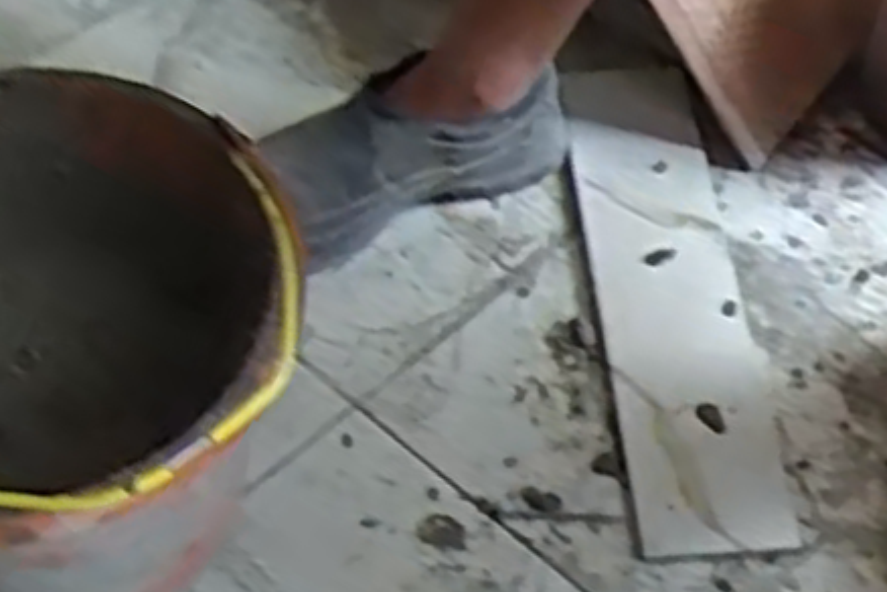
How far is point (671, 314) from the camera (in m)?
0.857
